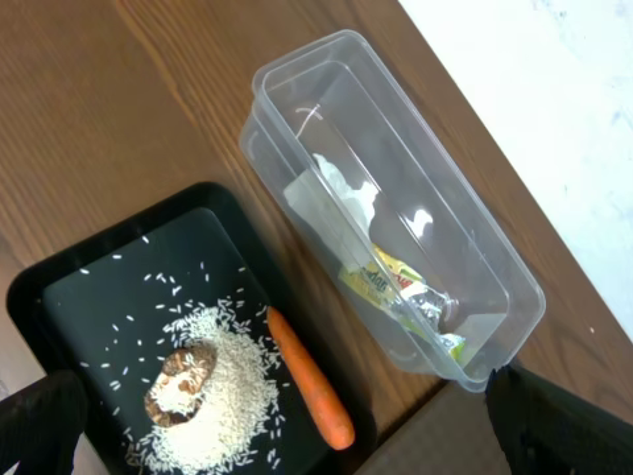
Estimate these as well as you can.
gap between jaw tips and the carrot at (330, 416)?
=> About 298mm.
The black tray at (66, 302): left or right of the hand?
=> Left.
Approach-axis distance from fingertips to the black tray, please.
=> About 211mm.
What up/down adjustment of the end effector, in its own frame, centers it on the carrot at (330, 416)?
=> Down: 226mm.
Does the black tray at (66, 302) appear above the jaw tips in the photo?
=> Yes.
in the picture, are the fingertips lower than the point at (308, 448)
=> No.
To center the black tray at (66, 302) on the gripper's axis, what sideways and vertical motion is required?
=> Left: 176mm, down: 123mm.
